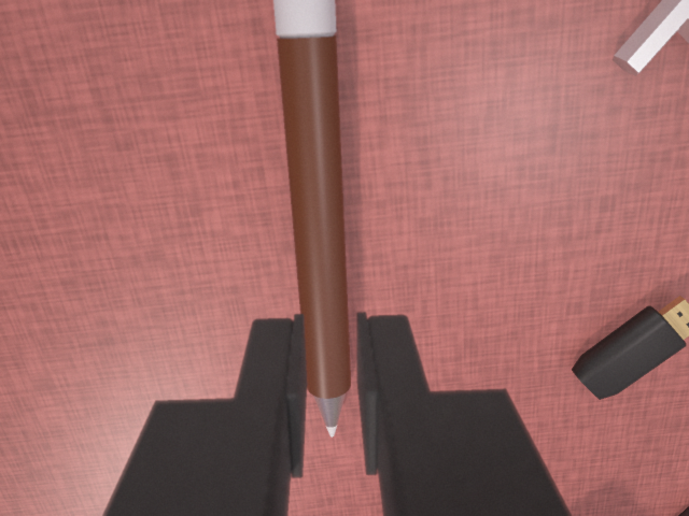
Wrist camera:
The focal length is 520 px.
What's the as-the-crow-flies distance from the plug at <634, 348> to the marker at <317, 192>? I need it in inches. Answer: roughly 4.8 inches
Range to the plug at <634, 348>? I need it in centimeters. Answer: roughly 17.9 centimeters
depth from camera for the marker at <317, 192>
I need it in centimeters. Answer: roughly 14.6 centimeters
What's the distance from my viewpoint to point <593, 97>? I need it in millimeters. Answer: roughly 153 millimeters
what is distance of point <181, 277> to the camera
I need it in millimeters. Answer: roughly 172 millimeters
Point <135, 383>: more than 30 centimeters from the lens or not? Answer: no
